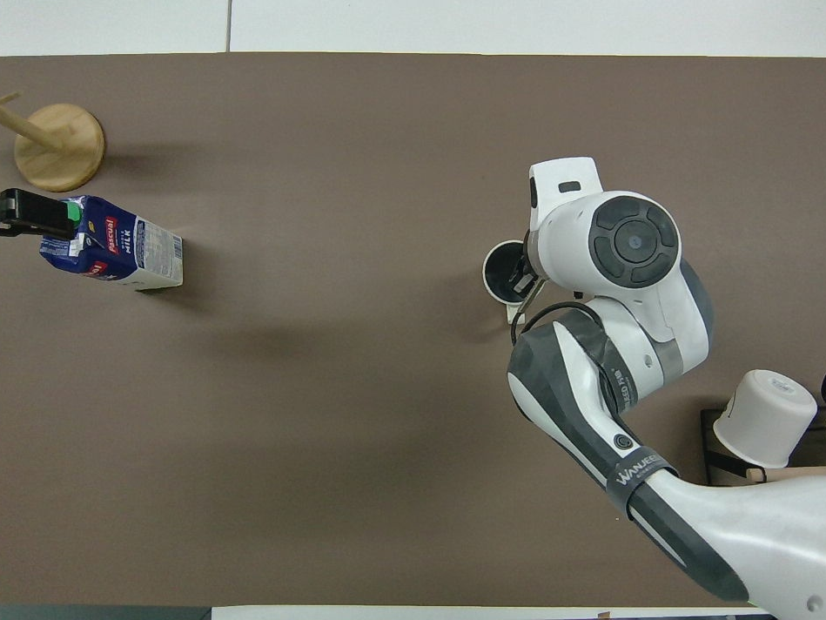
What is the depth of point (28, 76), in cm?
90.7
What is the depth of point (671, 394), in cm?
84.3
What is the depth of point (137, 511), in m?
0.814
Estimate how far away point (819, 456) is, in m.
0.838
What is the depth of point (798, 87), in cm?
88.8
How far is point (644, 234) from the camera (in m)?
0.443
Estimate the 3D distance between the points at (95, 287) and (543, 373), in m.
0.711
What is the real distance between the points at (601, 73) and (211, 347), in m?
0.694
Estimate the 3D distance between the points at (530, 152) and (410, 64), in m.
0.223
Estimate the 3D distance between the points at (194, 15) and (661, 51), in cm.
71.5
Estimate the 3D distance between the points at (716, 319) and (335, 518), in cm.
60.3
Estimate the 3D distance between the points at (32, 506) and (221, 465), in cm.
26.1
